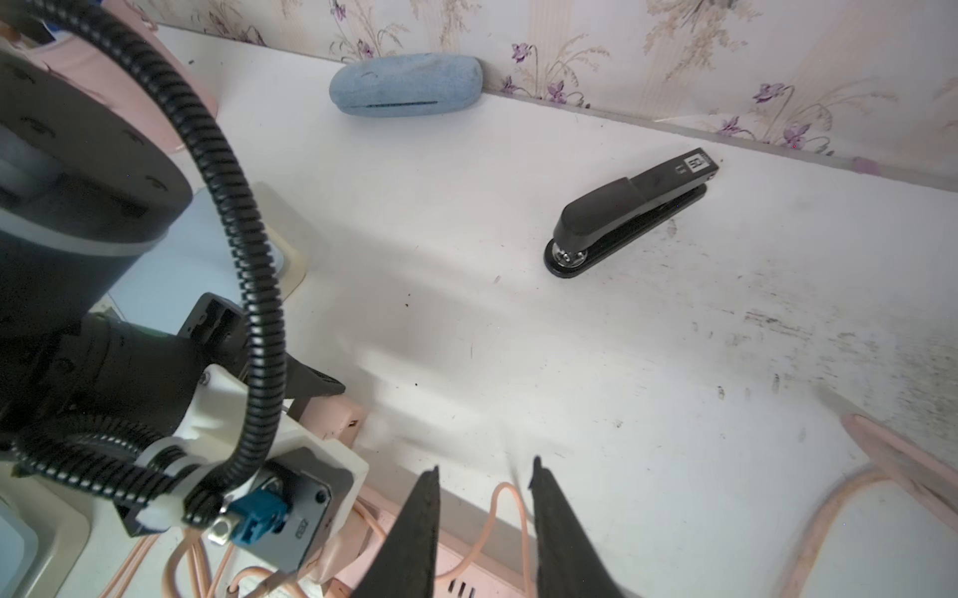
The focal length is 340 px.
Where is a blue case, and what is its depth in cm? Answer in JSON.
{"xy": [410, 83], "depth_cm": 33.2}
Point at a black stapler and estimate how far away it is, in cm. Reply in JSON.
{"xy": [627, 213], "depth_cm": 24.0}
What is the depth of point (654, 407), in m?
0.25
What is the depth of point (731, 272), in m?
0.27
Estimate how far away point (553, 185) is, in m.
0.32
